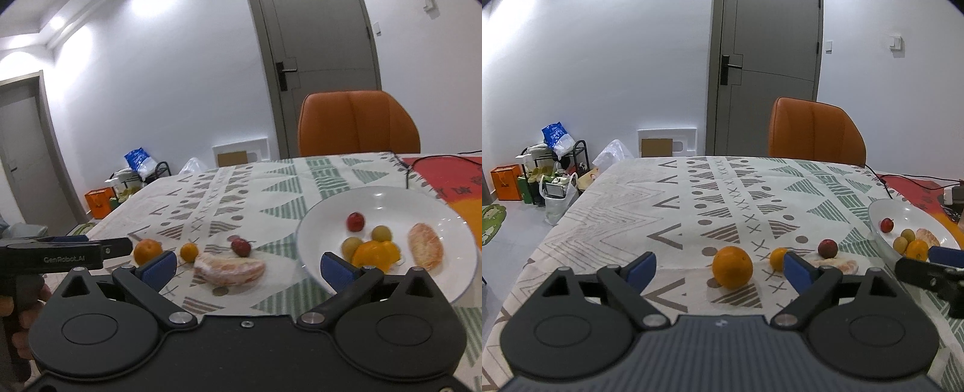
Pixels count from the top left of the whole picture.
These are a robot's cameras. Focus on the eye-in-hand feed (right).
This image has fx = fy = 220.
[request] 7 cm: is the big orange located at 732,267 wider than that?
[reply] No.
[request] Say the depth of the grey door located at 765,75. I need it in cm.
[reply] 147.0 cm.
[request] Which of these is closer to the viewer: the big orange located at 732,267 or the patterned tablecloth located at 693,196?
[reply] The big orange.
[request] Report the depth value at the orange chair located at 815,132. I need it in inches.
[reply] 31.8 in.
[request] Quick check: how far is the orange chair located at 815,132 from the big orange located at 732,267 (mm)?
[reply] 784 mm.
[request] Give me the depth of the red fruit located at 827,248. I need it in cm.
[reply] 24.5 cm.
